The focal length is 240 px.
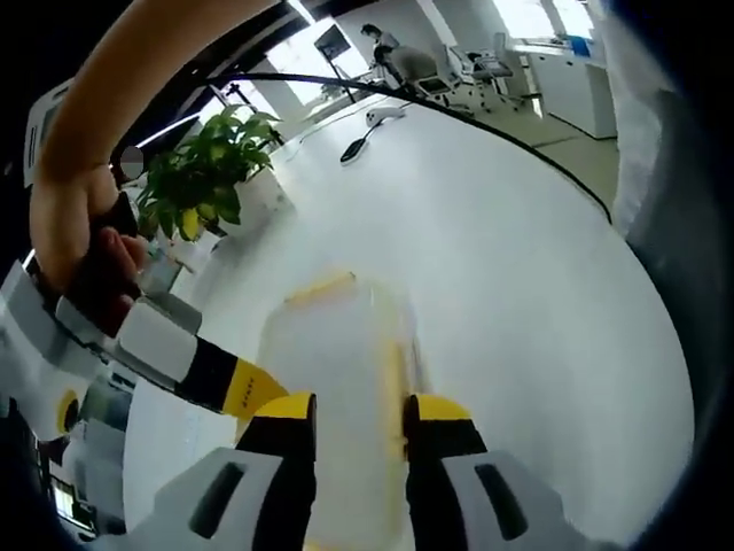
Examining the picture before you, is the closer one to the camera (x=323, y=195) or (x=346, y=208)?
(x=346, y=208)

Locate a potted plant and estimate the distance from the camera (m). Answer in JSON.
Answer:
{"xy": [213, 172], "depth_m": 0.383}

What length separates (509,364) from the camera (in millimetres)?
147

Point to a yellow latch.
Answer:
(321, 287)

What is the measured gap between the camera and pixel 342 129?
836 mm

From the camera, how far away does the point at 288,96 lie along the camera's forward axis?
4.04 metres

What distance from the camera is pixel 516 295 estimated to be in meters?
0.17

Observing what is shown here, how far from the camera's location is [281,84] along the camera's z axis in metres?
3.80

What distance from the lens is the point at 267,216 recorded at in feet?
1.69

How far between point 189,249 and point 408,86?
278.7 centimetres

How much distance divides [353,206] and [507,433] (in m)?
0.36

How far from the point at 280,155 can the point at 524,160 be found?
4.315ft

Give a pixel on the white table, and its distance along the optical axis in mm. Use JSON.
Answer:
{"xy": [516, 251], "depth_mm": 193}

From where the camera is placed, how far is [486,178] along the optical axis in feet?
0.88

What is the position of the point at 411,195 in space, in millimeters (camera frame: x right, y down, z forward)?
(69, -125, 321)

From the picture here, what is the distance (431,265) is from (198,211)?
43.1 centimetres

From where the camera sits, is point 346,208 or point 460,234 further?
point 346,208

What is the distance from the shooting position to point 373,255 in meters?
0.29

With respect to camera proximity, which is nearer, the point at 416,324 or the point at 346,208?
the point at 416,324

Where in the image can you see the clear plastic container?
[333,350]

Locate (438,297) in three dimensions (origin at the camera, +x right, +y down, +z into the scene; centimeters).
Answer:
(6.9, 1.2, 21.1)

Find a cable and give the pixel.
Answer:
(367, 134)
